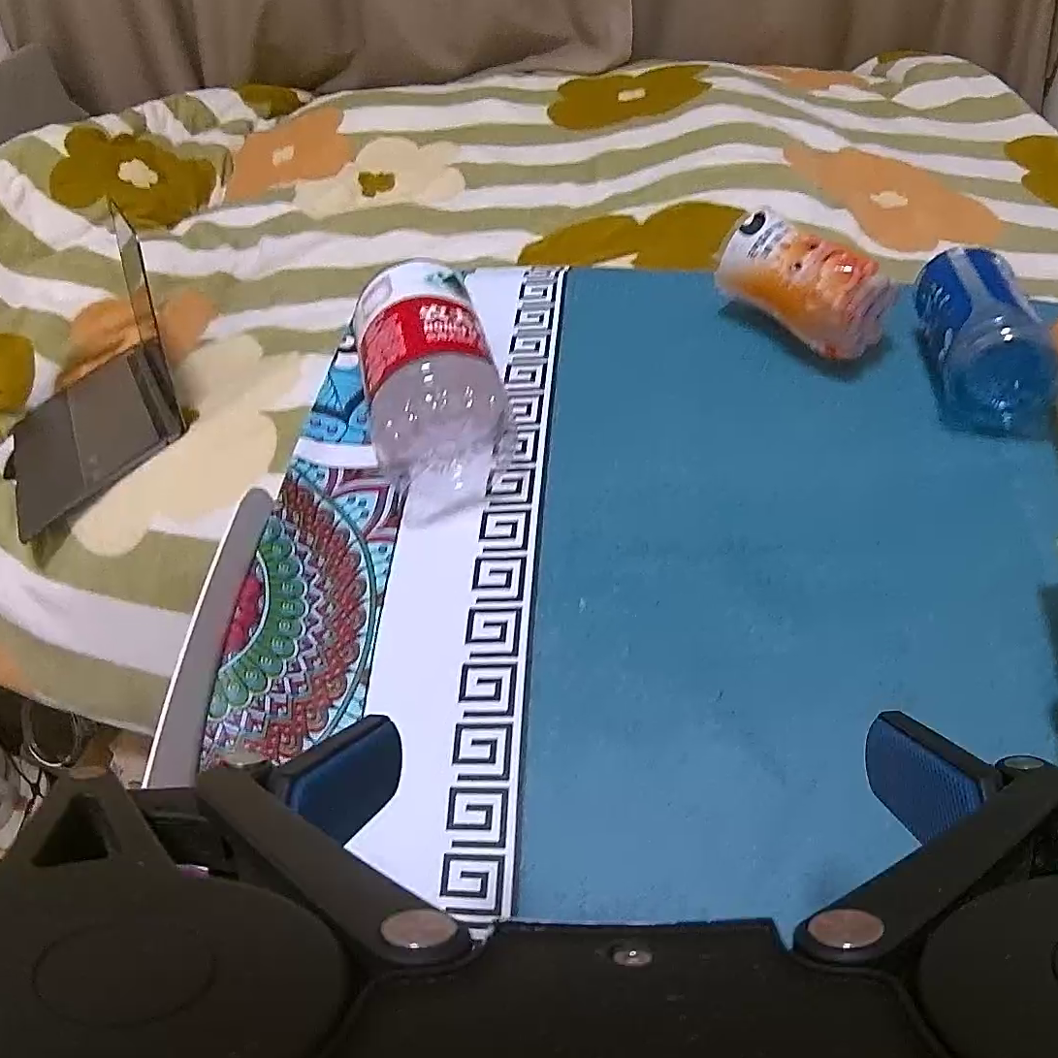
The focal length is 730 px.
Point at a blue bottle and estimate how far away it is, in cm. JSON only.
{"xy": [984, 336], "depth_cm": 30.4}
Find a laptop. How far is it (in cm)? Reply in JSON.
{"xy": [116, 415], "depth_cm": 64.0}
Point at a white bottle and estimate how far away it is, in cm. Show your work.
Location: (434, 389)
Edge pixels: (369, 407), (493, 364)
Size in pixels = sqrt((493 - 369)**2 + (407 - 364)**2) = 131 px
Real size ~ 5.8 cm
Distance = focal length * real size / size in pixels = 730 * 5.8 / 131 = 32.3 cm
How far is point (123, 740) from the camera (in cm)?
65.2
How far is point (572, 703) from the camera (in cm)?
26.9
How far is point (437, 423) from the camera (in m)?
0.30
